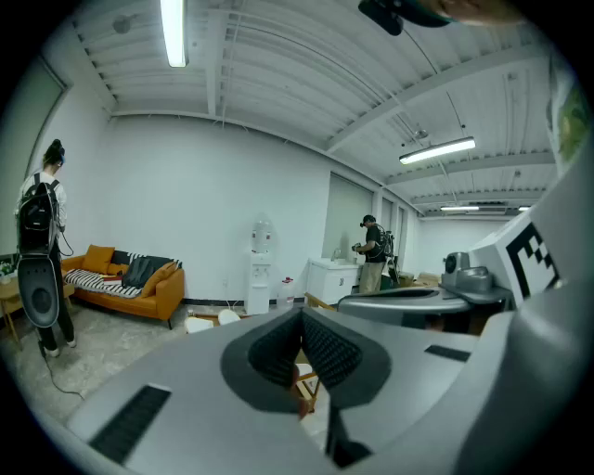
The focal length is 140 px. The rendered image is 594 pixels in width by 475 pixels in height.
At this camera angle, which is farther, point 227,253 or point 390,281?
point 390,281

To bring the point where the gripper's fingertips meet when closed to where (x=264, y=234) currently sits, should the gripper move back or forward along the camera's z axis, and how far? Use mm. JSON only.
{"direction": "forward", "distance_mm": 1669}

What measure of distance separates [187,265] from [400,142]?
12.096 ft

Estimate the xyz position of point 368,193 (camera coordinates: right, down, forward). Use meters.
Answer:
(1.737, -1.111, 3.127)

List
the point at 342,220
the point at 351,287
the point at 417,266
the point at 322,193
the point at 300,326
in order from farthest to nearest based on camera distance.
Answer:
the point at 417,266 > the point at 342,220 > the point at 322,193 > the point at 351,287 > the point at 300,326

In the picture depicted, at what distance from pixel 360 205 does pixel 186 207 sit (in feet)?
10.723

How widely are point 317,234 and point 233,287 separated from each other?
158.1cm

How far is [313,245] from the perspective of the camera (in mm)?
2354

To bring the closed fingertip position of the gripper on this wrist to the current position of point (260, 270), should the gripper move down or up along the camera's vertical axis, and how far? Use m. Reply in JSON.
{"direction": "down", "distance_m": 0.354}

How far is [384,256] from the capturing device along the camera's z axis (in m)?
2.129

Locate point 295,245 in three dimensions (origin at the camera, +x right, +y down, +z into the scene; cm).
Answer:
(-2.3, 10.8, 221.0)

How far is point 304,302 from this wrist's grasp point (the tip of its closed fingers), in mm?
2444

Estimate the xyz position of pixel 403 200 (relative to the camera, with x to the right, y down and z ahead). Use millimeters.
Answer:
(3340, -1193, 3708)

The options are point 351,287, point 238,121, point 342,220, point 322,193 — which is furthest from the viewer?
point 342,220

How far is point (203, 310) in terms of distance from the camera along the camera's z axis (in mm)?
1551

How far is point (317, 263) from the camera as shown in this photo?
2.132 meters

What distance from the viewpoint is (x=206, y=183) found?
161.8 centimetres

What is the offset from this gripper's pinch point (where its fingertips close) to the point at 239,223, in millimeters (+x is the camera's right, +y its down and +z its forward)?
(-795, -268, 1733)

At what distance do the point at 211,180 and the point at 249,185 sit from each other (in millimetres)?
530

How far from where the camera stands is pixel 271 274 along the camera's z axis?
81.03 inches

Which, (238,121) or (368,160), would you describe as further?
(368,160)

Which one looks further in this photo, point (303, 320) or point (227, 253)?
point (227, 253)

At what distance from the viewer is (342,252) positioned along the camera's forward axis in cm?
275.0

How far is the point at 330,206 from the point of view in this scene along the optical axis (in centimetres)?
259.2

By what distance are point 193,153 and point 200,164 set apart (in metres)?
0.209

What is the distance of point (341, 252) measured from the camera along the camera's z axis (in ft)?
9.002

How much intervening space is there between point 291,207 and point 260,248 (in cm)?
81.9
